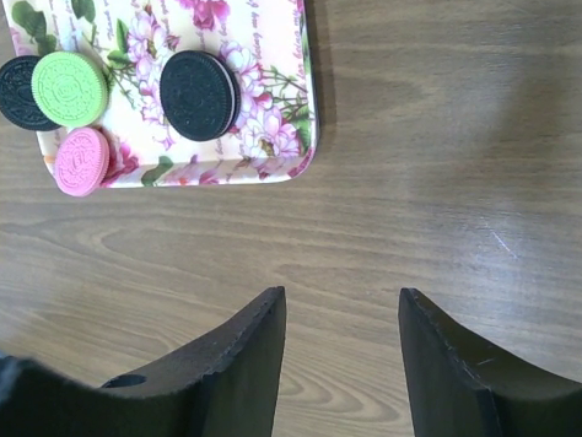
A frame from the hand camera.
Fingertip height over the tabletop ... 8.6cm.
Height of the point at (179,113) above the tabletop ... 1.7cm.
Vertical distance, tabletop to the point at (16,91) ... 2.9cm.
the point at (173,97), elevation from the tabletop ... 1.7cm.
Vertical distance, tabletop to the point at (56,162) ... 2.0cm.
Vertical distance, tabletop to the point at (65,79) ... 2.0cm.
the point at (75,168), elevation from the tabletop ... 2.1cm.
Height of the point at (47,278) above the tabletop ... 0.0cm.
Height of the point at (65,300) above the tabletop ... 0.0cm.
